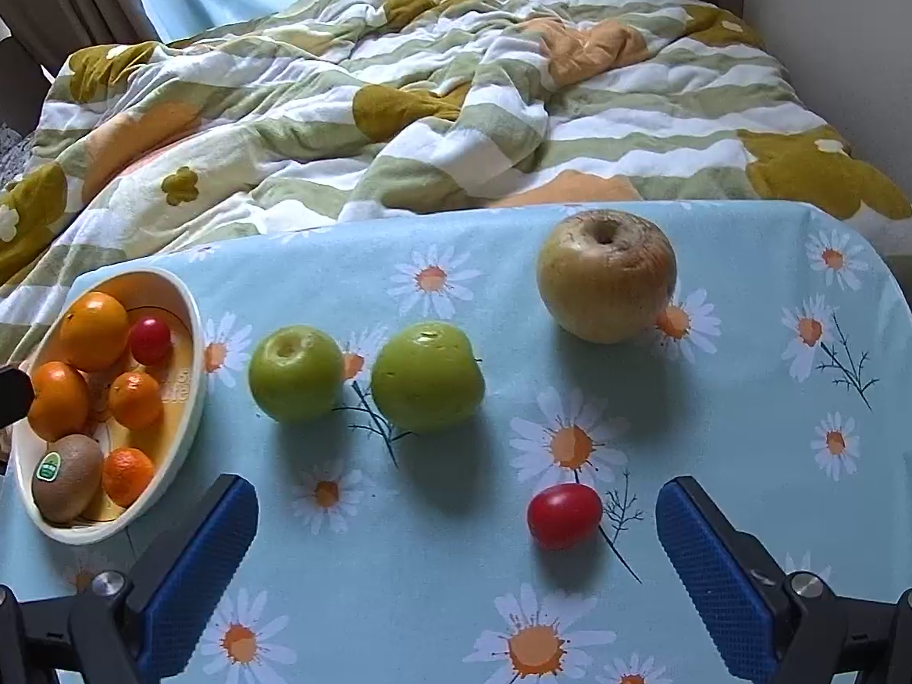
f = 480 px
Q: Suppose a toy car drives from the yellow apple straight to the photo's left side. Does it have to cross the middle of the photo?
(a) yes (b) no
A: (a) yes
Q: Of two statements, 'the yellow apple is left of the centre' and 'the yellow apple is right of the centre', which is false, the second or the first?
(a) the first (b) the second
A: (a) the first
